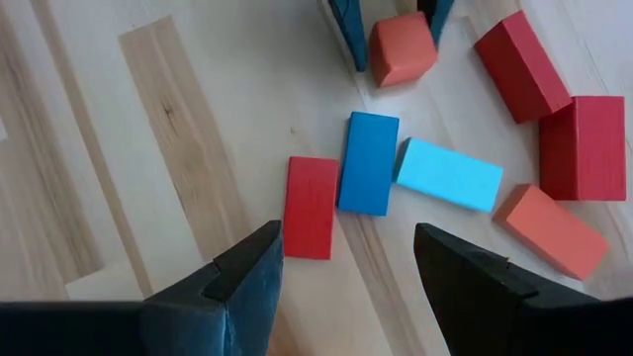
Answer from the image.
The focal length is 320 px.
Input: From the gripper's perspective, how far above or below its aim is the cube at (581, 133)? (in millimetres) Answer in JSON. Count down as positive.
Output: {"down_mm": -18}
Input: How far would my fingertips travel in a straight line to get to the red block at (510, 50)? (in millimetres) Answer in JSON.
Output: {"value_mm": 156}
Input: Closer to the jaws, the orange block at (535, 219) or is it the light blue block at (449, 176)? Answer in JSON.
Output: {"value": "light blue block"}
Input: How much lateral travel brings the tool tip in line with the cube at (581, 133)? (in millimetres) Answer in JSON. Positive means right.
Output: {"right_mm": 135}
